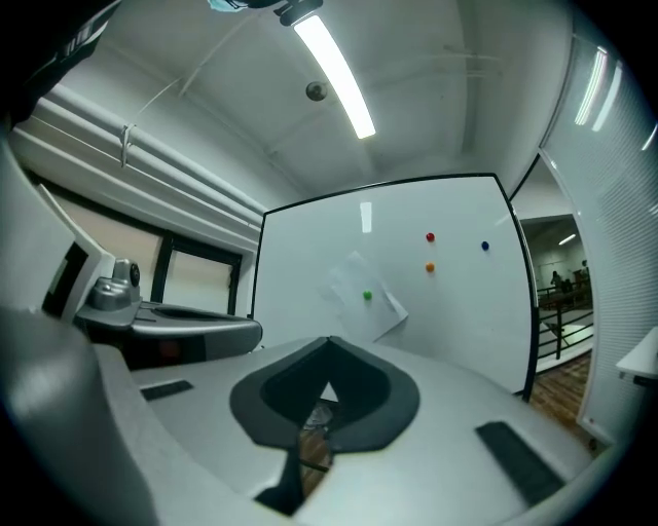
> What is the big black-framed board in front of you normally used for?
It is a whiteboard, normally used for writing and drawing on with dry-erase markers.
> Are the camera and the sheet near <354, 284> separated by more than 20 cm?
Yes
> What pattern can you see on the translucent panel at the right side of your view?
It has fine, closely spaced lines running across it.
> Give the depth of the surface at <369, 161> relative to the camera. Use cm.
216 cm
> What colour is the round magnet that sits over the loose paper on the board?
The magnet over the paper is green.
> Need depth of the surface at <245, 190> from the camera. Use cm.
171 cm
> In this picture, how far from the camera is the surface at <230, 301> in cm?
167 cm
